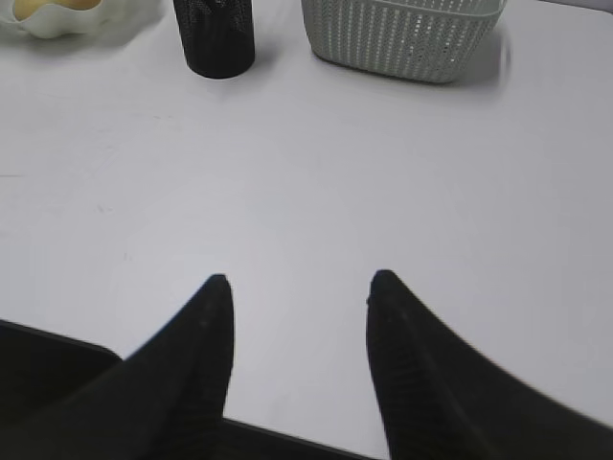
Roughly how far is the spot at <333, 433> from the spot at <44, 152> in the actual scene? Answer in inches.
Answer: 13.5 in
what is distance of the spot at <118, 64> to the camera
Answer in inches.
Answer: 19.6 in
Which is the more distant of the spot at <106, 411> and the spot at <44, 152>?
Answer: The spot at <44, 152>
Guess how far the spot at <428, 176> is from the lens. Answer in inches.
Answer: 16.5 in
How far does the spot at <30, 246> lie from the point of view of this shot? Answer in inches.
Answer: 14.5 in
